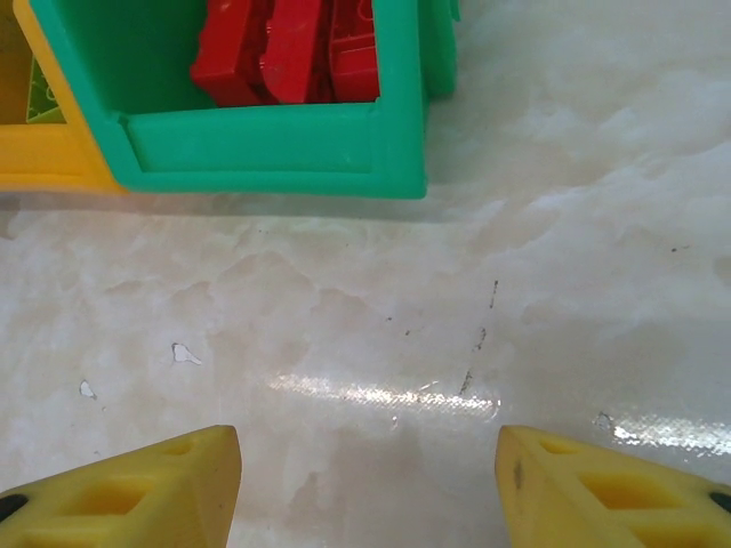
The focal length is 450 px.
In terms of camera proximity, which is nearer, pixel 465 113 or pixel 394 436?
pixel 394 436

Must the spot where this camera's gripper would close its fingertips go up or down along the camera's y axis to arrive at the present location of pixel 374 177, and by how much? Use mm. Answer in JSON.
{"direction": "up", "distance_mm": 66}

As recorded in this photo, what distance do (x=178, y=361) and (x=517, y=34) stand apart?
0.604ft

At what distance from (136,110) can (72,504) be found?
0.472ft

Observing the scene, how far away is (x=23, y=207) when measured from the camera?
0.795ft

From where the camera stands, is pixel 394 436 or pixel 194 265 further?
pixel 194 265

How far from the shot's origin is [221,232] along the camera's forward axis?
192 mm

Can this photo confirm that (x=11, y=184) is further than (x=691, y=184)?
Yes

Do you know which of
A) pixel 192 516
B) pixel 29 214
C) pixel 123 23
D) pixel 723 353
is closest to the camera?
pixel 192 516

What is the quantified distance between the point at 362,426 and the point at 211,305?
80 millimetres

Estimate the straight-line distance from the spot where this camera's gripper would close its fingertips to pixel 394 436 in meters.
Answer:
0.056

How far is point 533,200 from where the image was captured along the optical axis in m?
0.151

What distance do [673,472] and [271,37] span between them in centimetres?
17.1

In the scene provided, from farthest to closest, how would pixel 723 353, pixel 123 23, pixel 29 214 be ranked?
pixel 29 214
pixel 123 23
pixel 723 353

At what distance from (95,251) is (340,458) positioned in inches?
6.15

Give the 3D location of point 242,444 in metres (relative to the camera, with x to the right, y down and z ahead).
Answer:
(-0.045, 0.060, 0.163)

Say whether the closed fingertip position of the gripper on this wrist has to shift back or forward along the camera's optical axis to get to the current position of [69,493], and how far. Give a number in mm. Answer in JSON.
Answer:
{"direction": "back", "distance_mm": 29}

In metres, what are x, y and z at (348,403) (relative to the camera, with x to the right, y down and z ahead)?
(-0.006, 0.043, 0.154)

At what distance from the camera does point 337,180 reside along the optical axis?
141 millimetres

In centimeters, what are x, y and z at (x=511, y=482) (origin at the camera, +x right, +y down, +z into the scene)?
(2.8, 3.9, 8.6)

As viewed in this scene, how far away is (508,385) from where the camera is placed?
0.454 feet

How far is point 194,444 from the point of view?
0.264ft

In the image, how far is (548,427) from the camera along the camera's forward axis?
0.132 metres

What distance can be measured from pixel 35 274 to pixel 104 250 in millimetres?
45

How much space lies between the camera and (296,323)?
0.168 metres

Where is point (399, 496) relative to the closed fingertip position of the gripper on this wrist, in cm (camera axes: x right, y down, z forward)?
(1.0, 3.3, 4.7)

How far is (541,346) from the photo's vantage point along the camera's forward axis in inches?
5.43
